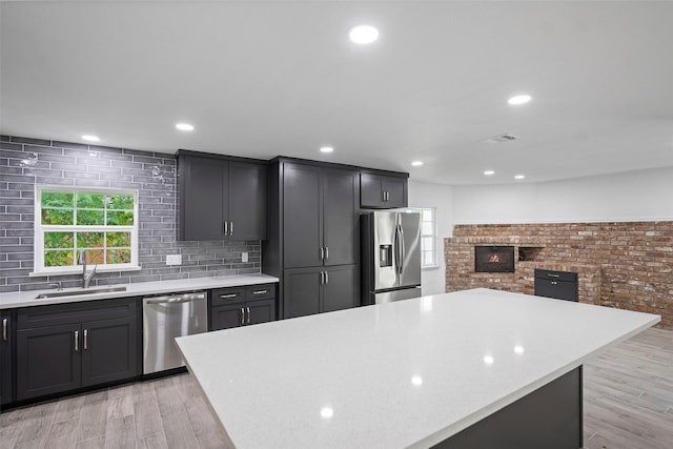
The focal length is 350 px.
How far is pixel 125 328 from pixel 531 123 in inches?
156

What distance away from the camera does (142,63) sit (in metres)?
1.85

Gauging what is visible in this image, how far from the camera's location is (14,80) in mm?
2018

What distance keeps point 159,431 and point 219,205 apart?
2.20 metres

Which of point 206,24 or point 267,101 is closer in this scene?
point 206,24

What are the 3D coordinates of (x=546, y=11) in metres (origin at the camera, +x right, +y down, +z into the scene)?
(0.85, -0.86, 1.42)

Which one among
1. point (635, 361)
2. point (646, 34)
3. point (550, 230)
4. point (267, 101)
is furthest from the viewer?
point (550, 230)

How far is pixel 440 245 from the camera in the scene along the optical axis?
677cm

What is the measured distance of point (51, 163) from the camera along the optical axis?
10.9 ft

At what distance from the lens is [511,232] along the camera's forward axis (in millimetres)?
6523

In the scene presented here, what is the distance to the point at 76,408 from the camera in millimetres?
2803

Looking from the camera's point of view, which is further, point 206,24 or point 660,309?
point 660,309

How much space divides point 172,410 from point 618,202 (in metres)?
6.52

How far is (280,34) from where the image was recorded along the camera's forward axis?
159 centimetres

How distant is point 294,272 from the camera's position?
403cm

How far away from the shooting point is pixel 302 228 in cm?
411

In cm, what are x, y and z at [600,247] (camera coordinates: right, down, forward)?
(422, 37, 558)

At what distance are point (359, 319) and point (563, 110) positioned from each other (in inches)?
84.1

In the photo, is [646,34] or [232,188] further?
[232,188]

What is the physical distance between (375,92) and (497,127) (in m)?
1.38

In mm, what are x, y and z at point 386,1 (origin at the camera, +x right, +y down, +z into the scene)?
(194, -865, 1357)

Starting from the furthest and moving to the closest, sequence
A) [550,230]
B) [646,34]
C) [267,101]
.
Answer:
1. [550,230]
2. [267,101]
3. [646,34]

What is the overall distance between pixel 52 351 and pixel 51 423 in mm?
576
